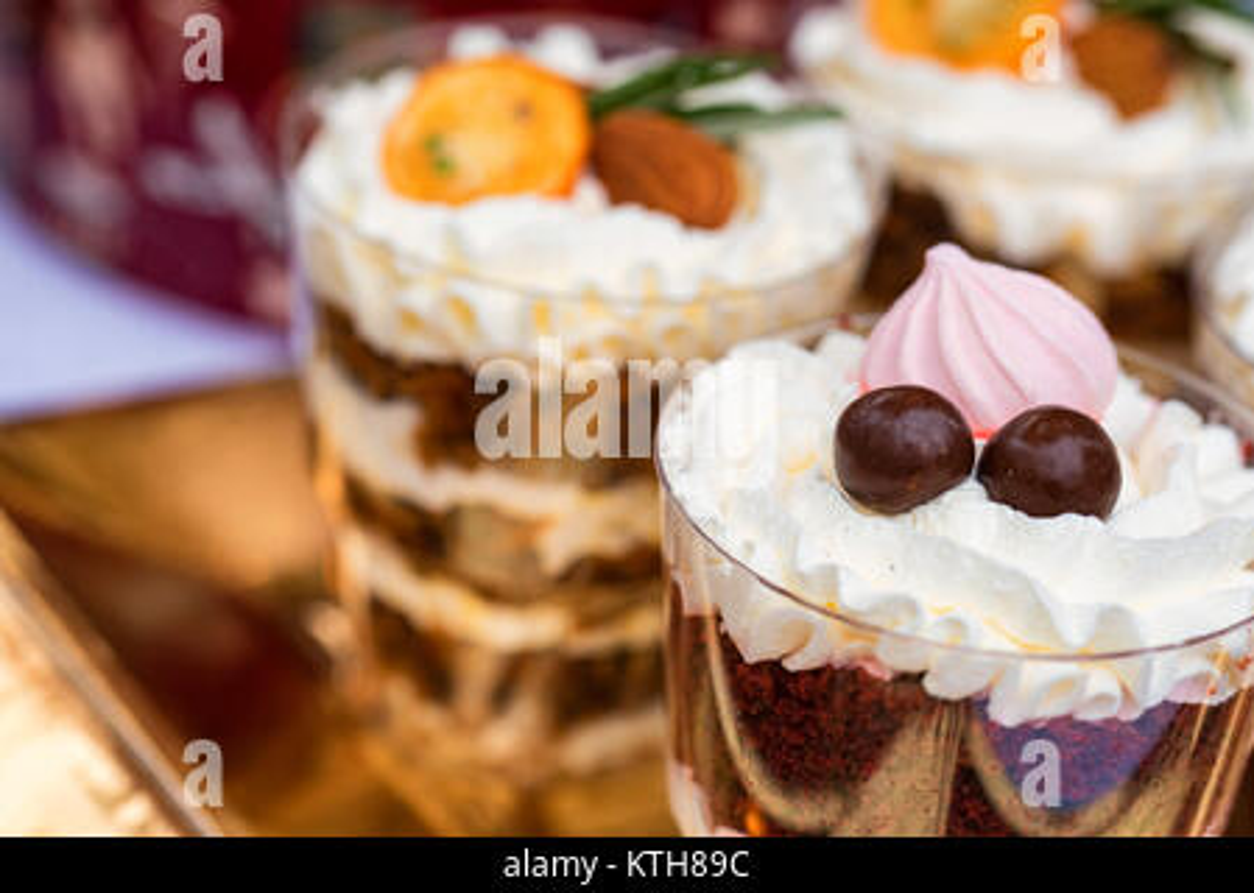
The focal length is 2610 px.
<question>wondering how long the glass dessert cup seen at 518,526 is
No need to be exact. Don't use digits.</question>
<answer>ten centimetres</answer>
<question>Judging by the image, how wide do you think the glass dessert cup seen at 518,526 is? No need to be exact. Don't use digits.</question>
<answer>seven centimetres</answer>
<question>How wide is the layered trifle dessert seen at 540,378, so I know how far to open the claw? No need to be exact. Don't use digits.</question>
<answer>six centimetres</answer>
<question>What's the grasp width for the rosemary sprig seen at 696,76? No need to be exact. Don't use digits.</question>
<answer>one centimetre</answer>
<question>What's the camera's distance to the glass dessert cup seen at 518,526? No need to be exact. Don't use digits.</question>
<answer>thirty-one centimetres</answer>
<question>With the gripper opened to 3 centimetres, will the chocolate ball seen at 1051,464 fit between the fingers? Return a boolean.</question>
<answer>true</answer>
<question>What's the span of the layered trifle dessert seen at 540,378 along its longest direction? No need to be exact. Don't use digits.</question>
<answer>ten centimetres</answer>
